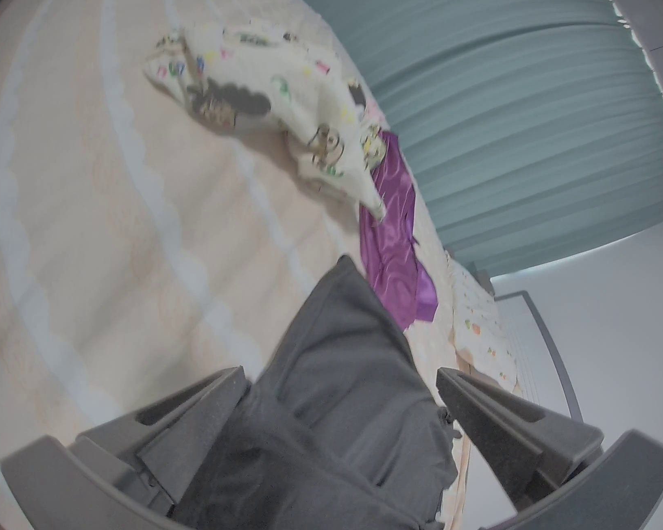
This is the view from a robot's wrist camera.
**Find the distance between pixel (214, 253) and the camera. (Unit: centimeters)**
The camera is 11.7 centimeters from pixel (214, 253).

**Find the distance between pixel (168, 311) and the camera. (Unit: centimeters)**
The camera is 8.8 centimeters from pixel (168, 311).

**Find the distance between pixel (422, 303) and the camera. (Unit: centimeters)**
The camera is 30.1 centimeters from pixel (422, 303).

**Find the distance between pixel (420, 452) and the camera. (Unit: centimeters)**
The camera is 24.5 centimeters from pixel (420, 452).

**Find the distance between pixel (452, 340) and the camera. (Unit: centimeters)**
The camera is 62.5 centimeters from pixel (452, 340).

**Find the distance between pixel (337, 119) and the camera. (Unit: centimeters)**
The camera is 15.2 centimeters from pixel (337, 119).

